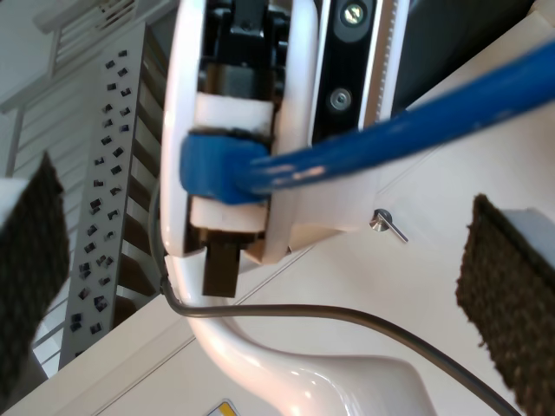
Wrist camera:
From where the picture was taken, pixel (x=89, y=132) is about 119 in away.
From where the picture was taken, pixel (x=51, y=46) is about 123 in away.
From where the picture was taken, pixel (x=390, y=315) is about 62 in away.
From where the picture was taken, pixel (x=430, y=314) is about 62 in away.
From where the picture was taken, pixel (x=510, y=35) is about 71 in away.
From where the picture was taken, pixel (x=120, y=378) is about 58 in away.
